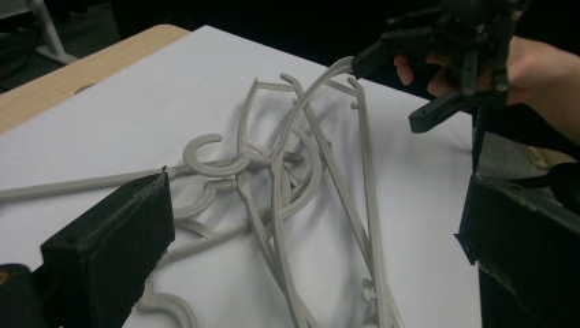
[request] depth from camera for pixel (x=558, y=86)
[reply] 29.3 cm
[request] For this photo, is pixel (x=323, y=290) or pixel (x=330, y=186) closer to the camera?
[reply] pixel (x=323, y=290)
[request] Say the depth of pixel (x=125, y=86).
[reply] 40.8 cm
[request] Could you check if pixel (x=419, y=192) is closer to the camera than 80 cm? True or false?
[reply] true
[request] Report the depth value at pixel (x=201, y=74).
[reply] 45.6 cm
[request] I'd like the distance from the camera to pixel (x=212, y=77).
[reply] 45.5 cm
